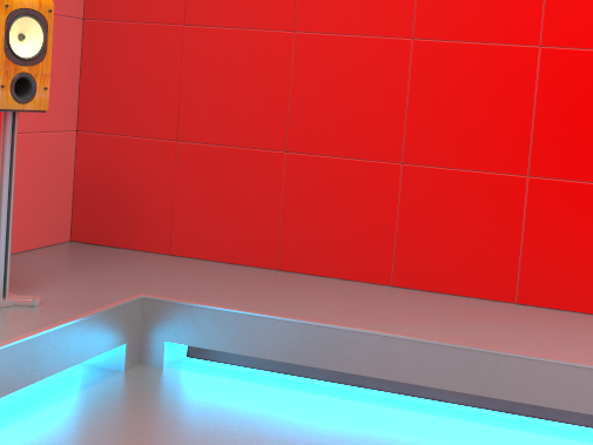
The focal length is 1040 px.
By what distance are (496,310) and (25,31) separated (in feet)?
6.48

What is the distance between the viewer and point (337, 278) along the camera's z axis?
4.32 m

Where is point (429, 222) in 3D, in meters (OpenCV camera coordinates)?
(0.53, 0.00, 4.16)

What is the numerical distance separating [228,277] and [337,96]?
2.81 ft

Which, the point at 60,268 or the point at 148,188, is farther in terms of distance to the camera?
the point at 148,188

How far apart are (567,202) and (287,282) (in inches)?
44.6

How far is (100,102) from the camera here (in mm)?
4599

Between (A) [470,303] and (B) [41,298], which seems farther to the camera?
(A) [470,303]

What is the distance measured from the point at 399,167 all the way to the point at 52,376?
1574mm

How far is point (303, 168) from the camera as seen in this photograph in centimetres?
431

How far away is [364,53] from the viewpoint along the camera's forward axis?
13.7 ft

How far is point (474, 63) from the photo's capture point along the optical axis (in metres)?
4.03

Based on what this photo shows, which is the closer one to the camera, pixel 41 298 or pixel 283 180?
pixel 41 298

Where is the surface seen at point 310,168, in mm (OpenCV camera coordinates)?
(58, -224, 4303)

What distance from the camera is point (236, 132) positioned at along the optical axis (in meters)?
4.39

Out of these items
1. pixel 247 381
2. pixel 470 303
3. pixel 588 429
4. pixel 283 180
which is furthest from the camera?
pixel 283 180

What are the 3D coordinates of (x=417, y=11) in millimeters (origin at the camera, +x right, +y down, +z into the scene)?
(479, -837, 4083)

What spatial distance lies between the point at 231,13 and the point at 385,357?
5.57ft

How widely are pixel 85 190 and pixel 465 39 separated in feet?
5.98

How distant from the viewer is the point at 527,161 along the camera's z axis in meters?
4.00

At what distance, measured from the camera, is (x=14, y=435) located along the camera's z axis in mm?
2974

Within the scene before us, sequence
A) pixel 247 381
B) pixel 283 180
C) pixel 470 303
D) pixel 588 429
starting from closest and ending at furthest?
pixel 588 429 → pixel 247 381 → pixel 470 303 → pixel 283 180

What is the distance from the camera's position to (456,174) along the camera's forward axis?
410cm
